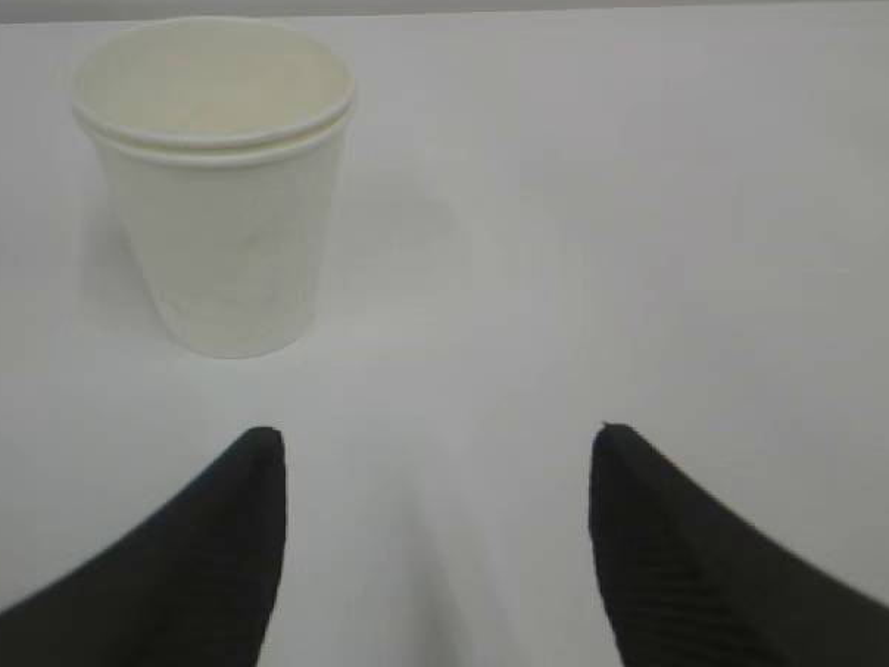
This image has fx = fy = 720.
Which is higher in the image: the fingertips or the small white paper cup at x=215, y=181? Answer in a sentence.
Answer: The small white paper cup at x=215, y=181 is higher in the image.
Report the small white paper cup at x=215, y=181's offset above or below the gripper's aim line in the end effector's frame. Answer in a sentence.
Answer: For the arm to point straight at the small white paper cup at x=215, y=181, its up/down shift in gripper coordinates is 3.3 centimetres up.
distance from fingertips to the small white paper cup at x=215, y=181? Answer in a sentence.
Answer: The separation between the fingertips and the small white paper cup at x=215, y=181 measures 10.2 centimetres.
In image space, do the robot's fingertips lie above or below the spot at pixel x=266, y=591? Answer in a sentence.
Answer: In the image, the robot's fingertips are above the spot at pixel x=266, y=591.
